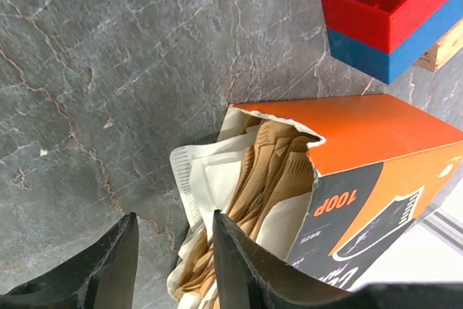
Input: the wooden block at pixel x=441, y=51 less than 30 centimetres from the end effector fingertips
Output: yep
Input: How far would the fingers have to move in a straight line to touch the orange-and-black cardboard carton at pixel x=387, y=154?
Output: approx. 9 centimetres
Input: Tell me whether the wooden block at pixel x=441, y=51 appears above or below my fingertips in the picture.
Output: above
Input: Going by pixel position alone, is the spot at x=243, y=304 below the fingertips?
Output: yep
